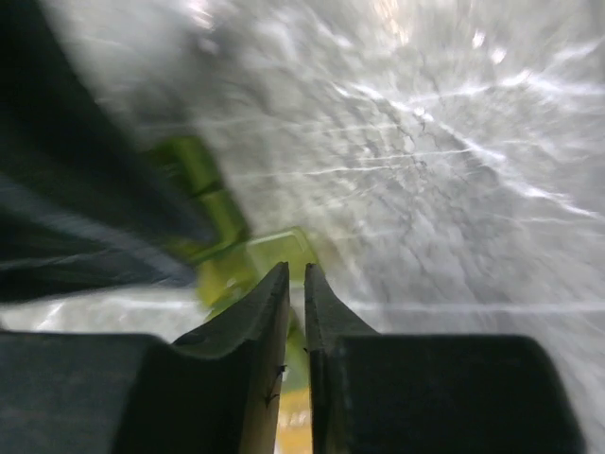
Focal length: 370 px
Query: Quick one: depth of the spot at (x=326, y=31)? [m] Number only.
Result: 0.164
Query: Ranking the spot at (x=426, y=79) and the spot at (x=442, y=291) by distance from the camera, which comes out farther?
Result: spot at (x=442, y=291)
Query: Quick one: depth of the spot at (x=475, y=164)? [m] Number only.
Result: 0.166
